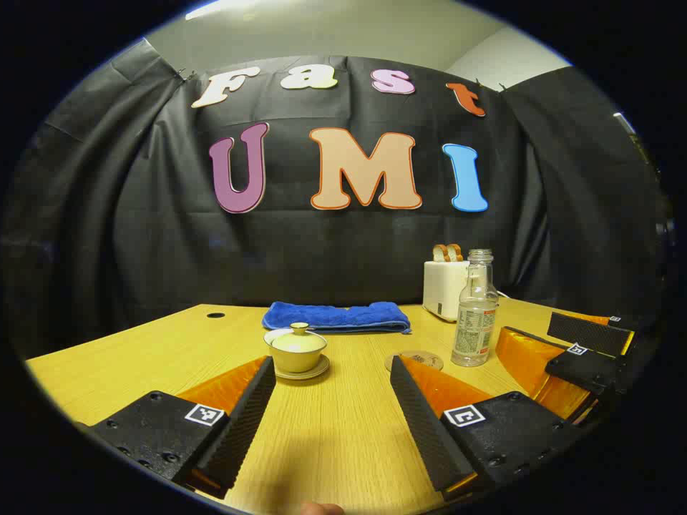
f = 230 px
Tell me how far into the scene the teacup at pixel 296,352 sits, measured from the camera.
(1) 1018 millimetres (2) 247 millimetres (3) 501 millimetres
2
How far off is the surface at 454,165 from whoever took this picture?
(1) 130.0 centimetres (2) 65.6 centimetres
2
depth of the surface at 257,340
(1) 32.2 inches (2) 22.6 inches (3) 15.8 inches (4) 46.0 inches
3
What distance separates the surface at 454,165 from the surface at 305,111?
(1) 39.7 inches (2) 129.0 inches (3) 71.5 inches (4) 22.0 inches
4
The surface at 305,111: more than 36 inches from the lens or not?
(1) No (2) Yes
1
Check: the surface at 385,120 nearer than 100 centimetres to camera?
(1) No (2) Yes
2
